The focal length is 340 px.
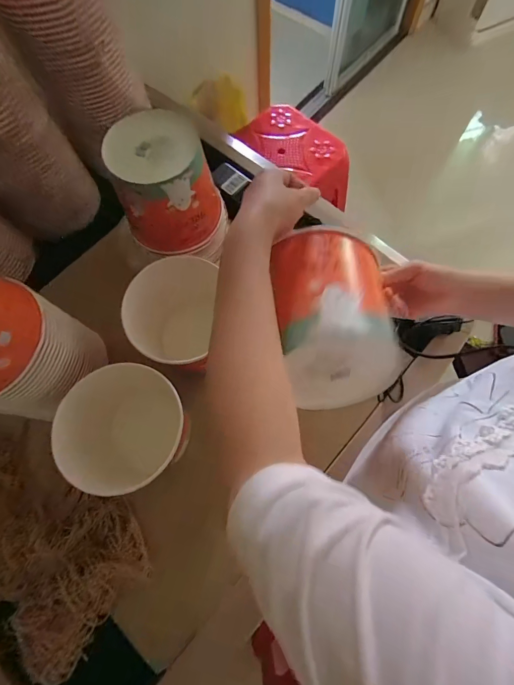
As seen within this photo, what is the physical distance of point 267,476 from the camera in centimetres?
20.7

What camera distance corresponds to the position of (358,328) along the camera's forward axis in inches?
11.97

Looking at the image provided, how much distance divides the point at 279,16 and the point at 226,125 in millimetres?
1575

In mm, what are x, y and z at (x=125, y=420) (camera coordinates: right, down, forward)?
(-181, 107, 471)

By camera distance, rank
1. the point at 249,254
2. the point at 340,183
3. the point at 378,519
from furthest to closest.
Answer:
the point at 340,183
the point at 249,254
the point at 378,519

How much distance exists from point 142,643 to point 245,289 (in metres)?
0.505

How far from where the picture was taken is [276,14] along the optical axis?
6.828 ft

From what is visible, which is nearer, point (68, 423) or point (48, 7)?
point (68, 423)

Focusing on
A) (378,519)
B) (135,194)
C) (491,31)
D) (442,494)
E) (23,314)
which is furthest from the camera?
(491,31)

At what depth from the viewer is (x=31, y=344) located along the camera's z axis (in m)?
0.405

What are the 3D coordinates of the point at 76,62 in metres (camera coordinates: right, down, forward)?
(-0.277, -0.431, 0.528)

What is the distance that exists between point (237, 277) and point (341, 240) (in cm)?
11.4

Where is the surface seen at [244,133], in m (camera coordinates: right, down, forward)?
(-0.036, -0.581, 0.953)

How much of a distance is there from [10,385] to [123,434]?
14.6 centimetres

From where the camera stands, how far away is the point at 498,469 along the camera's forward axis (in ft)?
0.688

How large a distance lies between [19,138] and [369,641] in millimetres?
709

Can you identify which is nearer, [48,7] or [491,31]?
[48,7]

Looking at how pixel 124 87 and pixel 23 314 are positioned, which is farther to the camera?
pixel 124 87

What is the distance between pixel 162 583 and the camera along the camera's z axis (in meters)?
0.488

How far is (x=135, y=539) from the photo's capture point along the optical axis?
504 mm

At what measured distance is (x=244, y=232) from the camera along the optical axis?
316 mm

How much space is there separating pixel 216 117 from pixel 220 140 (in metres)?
0.458

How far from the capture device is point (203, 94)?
1.028 meters
